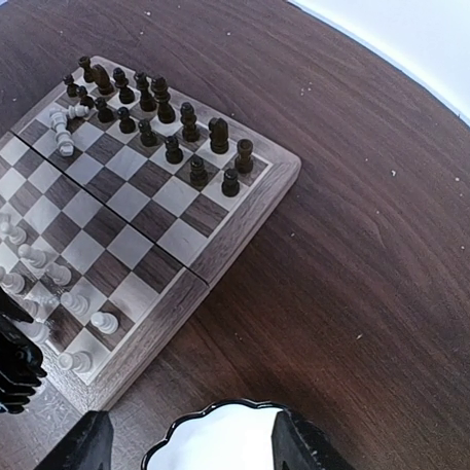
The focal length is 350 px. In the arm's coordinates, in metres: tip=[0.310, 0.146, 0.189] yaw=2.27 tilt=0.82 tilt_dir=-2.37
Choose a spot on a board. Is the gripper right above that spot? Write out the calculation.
Board: pixel (145, 241)
Going straight down, the gripper lands at: (209, 405)
Gap right in the picture ≈ -0.049 m
Gap up in the picture ≈ 0.129 m
Picture right, in the arm's axes = (cos(yaw), sin(yaw)) = (cos(2.27), sin(2.27)) = (-0.644, 0.765)
Picture up, in the arm's axes = (-sin(yaw), cos(yaw)) = (-0.765, -0.644)
Move = gap right · picture right + gap up · picture up = -0.049 · (-0.644, 0.765) + 0.129 · (-0.765, -0.644) = (-0.067, -0.121) m
Goal = tip + move = (0.310, 0.146) + (-0.067, -0.121) = (0.243, 0.025) m
Length of the move = √((-0.067)² + (-0.121)²) = 0.138 m
Lined up (within 0.02 m)? 0.138 ≥ 0.02, so no
